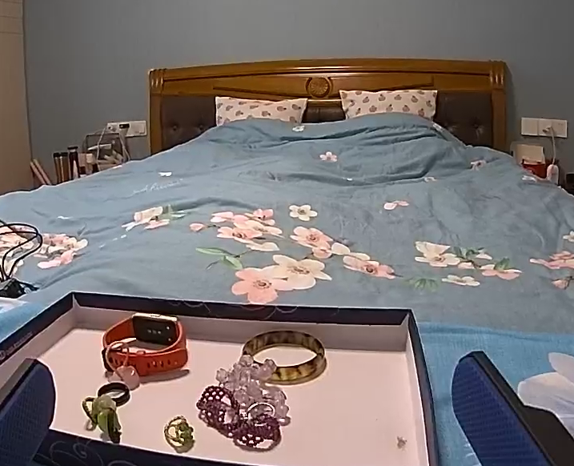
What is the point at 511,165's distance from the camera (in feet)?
5.383

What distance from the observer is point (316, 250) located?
80.4cm

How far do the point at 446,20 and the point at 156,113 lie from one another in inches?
60.92

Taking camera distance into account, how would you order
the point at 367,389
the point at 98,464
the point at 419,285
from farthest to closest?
1. the point at 419,285
2. the point at 367,389
3. the point at 98,464

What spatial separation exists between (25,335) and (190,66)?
2.337m

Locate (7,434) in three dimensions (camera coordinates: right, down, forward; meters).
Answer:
(-0.055, 0.041, 0.081)

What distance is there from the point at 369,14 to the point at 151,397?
7.442 feet

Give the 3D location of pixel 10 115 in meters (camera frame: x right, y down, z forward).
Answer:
(-1.667, -0.712, 2.580)

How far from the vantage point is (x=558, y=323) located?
557 millimetres

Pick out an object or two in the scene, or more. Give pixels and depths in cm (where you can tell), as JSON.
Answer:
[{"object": "shallow navy tray", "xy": [120, 459], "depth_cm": 22.2}, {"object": "black ring", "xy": [114, 392]}, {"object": "bed", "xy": [328, 184]}, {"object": "small green-gold ring", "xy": [178, 431]}, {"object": "dark purple bead bracelet", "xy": [237, 414]}]

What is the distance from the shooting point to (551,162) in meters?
2.184

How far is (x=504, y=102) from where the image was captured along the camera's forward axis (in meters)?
2.090

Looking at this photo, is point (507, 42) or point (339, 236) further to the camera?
point (507, 42)

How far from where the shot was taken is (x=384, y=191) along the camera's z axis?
135.4cm

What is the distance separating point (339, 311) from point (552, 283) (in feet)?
1.608

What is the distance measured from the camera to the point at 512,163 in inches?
66.10

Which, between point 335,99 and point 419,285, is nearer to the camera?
point 419,285

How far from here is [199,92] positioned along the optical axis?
2.380m
